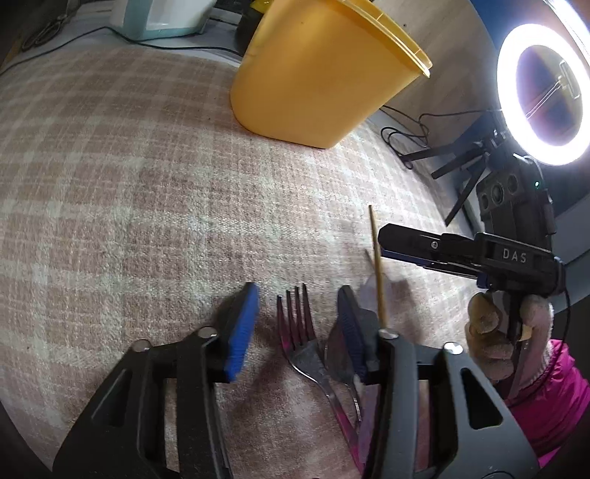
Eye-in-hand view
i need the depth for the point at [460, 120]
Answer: That's 51.1 cm.
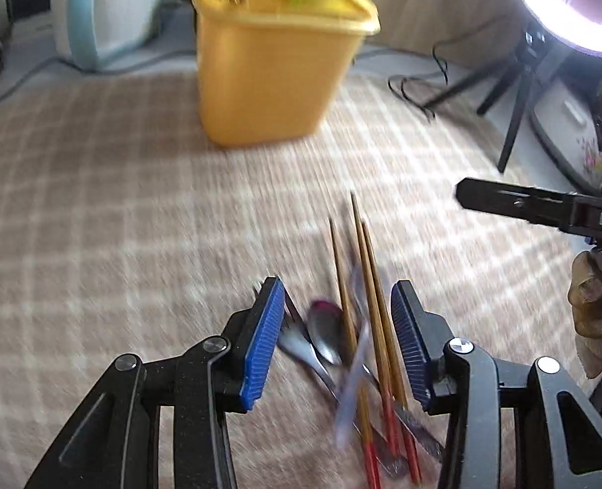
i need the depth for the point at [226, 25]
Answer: That's 15.2 cm.
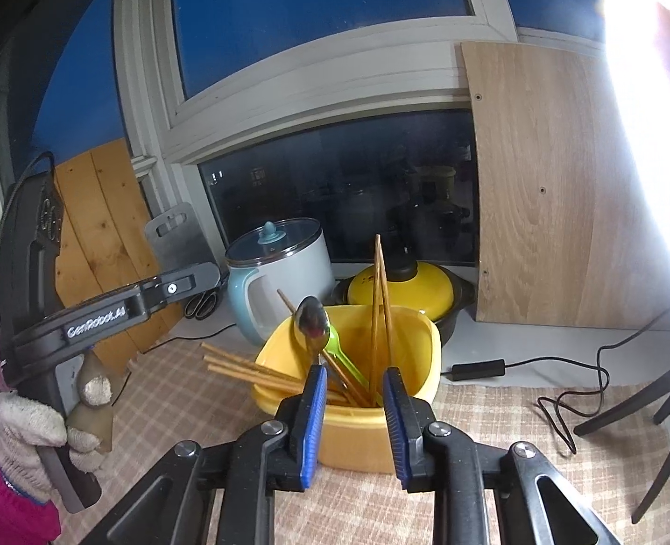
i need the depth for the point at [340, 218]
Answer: That's 56.9 cm.
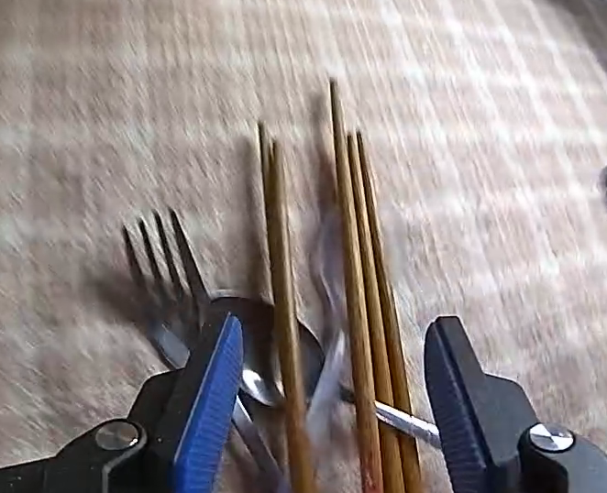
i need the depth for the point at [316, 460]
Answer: That's 18.9 cm.
